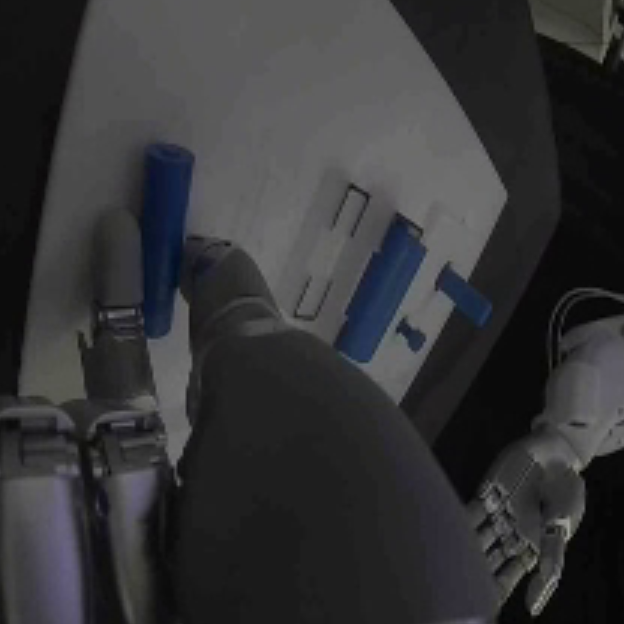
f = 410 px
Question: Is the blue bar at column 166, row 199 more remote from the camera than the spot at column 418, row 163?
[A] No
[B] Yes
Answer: A

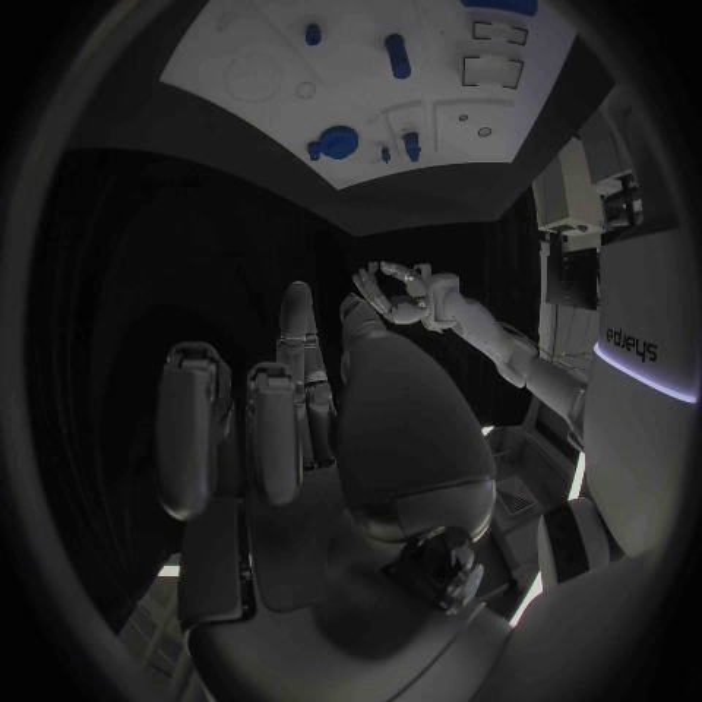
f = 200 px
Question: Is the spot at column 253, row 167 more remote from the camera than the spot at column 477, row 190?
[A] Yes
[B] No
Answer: B

